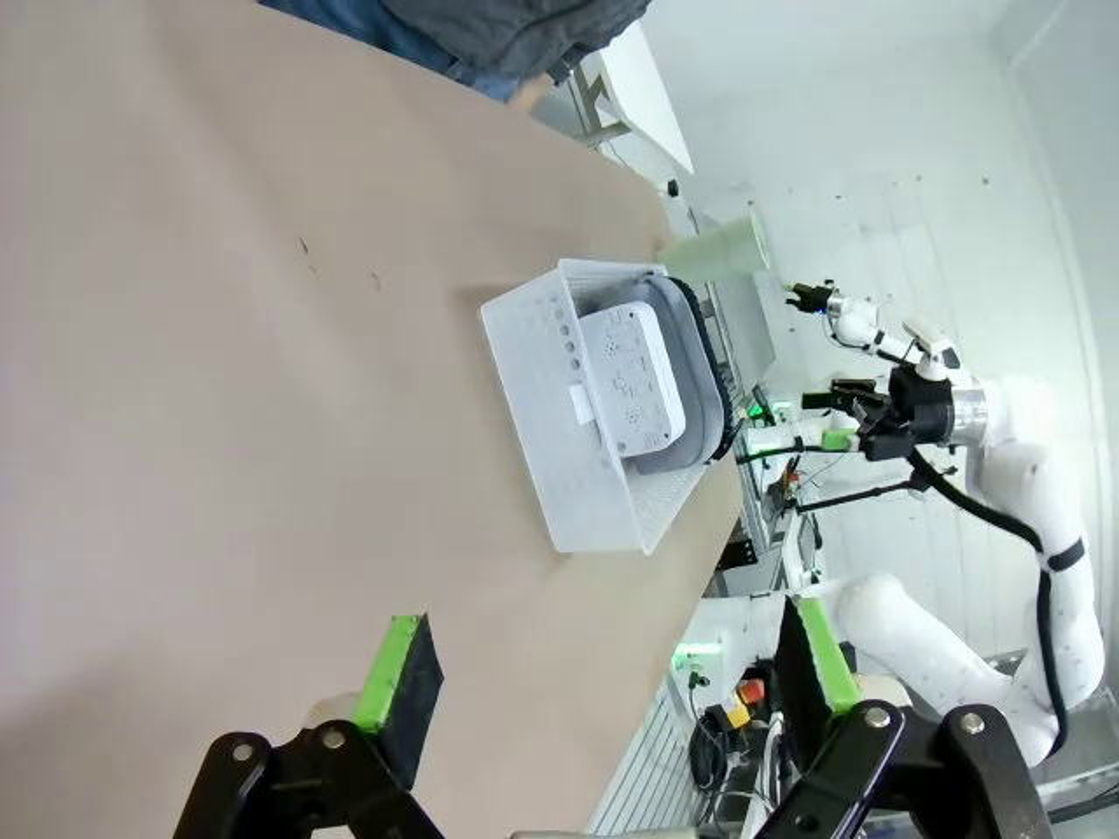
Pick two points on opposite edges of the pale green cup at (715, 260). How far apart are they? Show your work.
True size ≈ 7.2 cm
Opposite edges: (705, 232), (721, 278)
Size in the image = sqrt((721 - 705)^2 + (278 - 232)^2) = 49 px
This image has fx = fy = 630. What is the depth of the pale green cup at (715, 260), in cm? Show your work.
Depth = focal length * true size / size in the image = 630 * 7.2 / 49 = 92.6 cm
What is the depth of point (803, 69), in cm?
269.0
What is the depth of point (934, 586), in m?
2.951
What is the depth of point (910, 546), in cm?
297.4
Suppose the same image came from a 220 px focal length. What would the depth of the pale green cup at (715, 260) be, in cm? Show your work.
Depth = focal length * true size / size in the image = 220 * 7.2 / 49 = 32.3 cm
